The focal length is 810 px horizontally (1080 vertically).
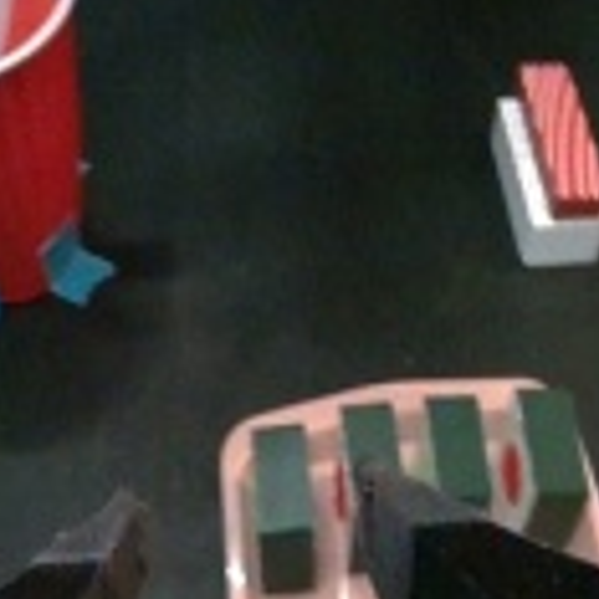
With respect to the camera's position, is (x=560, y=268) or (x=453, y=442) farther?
(x=560, y=268)

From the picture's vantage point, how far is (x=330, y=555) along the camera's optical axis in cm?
31.6

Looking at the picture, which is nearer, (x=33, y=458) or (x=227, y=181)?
(x=33, y=458)

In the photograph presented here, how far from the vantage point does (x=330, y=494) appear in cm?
33.2

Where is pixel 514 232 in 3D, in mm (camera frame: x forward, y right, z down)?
(411, 106, -24)

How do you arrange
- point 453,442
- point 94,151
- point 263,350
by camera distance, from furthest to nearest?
point 94,151, point 263,350, point 453,442

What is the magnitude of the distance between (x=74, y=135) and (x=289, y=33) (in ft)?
0.578

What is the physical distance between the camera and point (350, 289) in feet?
1.281

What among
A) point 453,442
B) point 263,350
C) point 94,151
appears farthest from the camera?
point 94,151

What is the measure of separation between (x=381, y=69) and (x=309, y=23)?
0.053 metres

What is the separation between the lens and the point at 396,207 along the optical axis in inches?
16.52

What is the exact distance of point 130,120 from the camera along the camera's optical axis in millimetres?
451

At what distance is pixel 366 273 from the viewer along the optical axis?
39.6 cm

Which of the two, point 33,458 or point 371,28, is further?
point 371,28

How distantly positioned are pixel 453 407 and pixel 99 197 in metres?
0.211

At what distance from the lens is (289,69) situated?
0.475 metres

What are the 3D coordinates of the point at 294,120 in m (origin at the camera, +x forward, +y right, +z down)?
(0.453, -0.004, -0.074)

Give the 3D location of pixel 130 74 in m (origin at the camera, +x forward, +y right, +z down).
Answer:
(0.473, -0.099, -0.098)

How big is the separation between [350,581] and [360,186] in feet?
0.565

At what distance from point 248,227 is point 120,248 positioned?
6.5cm

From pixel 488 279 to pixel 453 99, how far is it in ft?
0.333

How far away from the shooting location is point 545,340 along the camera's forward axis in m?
0.377

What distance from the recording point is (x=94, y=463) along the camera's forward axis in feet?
1.102
